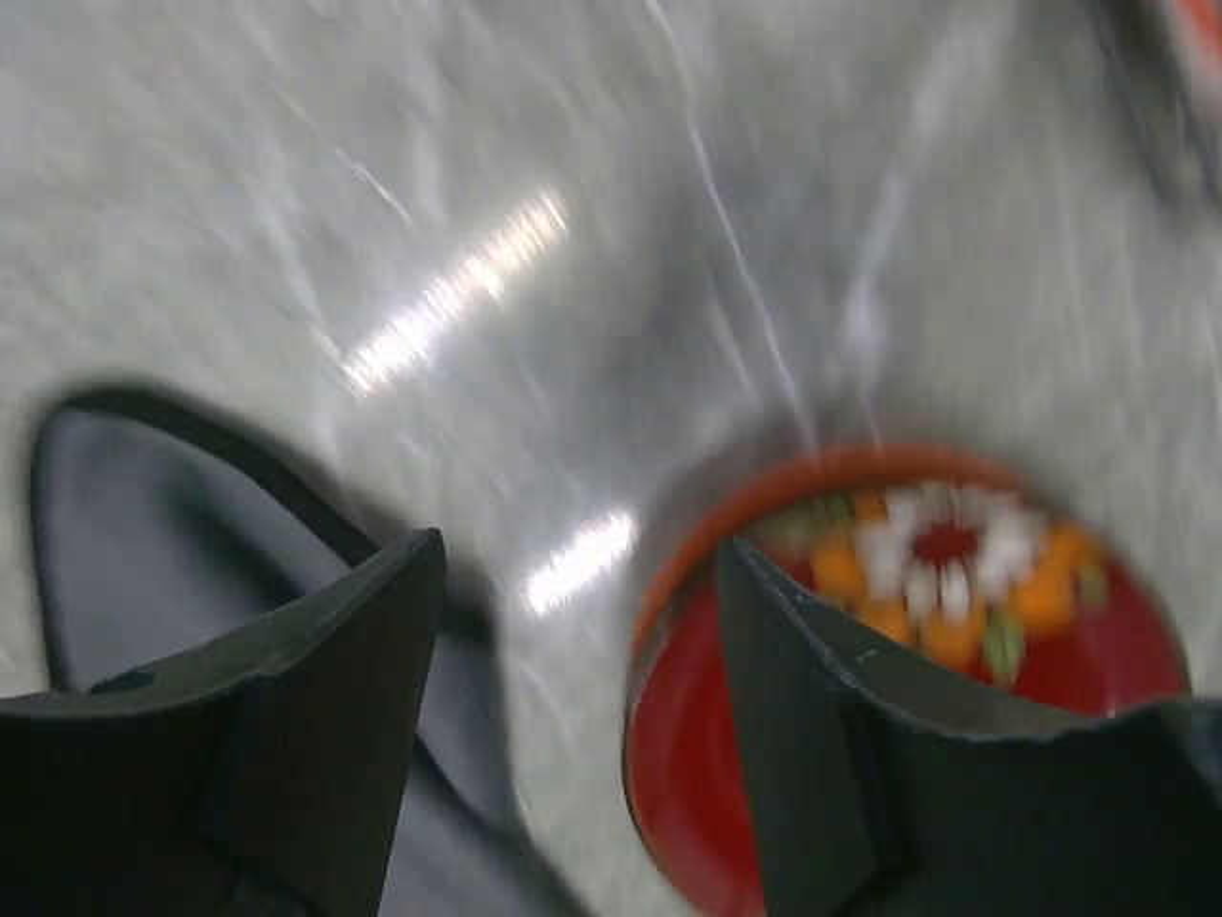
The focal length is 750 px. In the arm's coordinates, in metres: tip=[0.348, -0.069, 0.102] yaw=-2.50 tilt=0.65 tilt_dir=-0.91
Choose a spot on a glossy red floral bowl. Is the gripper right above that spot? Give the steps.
Glossy red floral bowl: pixel (923, 539)
Where the gripper would land: (596, 454)
Gap right in the picture ≈ 0.091 m
Gap up in the picture ≈ -0.014 m
Picture right, in the arm's axes = (cos(yaw), sin(yaw)) = (cos(-2.50), sin(-2.50)) = (-0.801, -0.598)
Picture up, in the arm's axes = (-sin(yaw), cos(yaw)) = (0.598, -0.801)
Move = gap right × picture right + gap up × picture up = 0.091 × (-0.801, -0.598) + (-0.014) × (0.598, -0.801) = (-0.081, -0.043) m
Target = tip + move = (0.348, -0.069) + (-0.081, -0.043) = (0.267, -0.112) m
Length of the move = √((-0.081)² + (-0.043)²) = 0.092 m
Lined up (within 0.02 m)? 0.092 ≥ 0.02, so no
